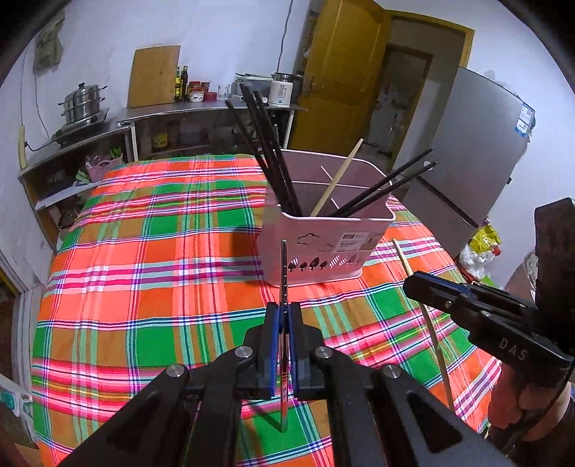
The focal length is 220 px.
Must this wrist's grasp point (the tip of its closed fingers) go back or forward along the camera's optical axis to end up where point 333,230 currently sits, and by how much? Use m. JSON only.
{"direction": "forward", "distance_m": 0.098}

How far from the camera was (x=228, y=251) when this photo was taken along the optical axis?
0.297m

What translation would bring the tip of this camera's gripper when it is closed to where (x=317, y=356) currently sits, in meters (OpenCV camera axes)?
(0.012, 0.005, -0.054)

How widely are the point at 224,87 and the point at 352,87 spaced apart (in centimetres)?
105.6

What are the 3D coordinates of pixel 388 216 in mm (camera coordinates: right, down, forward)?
(131, -44, 255)

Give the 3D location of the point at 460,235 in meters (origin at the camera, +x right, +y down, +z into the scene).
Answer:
(0.964, -0.087, 0.930)

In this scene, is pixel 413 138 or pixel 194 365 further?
pixel 413 138

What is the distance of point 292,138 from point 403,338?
5.242ft

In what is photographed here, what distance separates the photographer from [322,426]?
16.5 centimetres

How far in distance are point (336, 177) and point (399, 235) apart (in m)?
0.252

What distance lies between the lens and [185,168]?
460 mm

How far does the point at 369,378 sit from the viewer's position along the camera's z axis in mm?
66

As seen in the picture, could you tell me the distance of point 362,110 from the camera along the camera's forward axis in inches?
66.33

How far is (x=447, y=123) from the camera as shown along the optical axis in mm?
783

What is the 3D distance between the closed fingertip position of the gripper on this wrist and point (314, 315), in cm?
13.6

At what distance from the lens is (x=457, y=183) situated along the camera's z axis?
86.8 centimetres

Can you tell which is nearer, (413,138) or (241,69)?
(241,69)

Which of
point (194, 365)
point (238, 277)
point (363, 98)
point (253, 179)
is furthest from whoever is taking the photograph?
point (363, 98)

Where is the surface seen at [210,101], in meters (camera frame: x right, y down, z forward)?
(-0.487, -0.985, 1.143)

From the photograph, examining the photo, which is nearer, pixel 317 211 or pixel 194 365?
pixel 194 365

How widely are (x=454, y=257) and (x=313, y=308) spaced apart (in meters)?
1.202

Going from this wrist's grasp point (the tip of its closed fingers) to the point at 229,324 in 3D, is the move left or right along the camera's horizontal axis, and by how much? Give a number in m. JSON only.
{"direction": "left", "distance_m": 0.061}

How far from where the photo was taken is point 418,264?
0.354 meters

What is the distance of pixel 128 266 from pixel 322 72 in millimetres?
1713

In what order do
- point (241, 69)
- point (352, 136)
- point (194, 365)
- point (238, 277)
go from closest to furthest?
point (194, 365) → point (238, 277) → point (241, 69) → point (352, 136)

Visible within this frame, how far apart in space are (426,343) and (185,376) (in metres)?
0.311

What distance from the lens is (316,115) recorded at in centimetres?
148.0
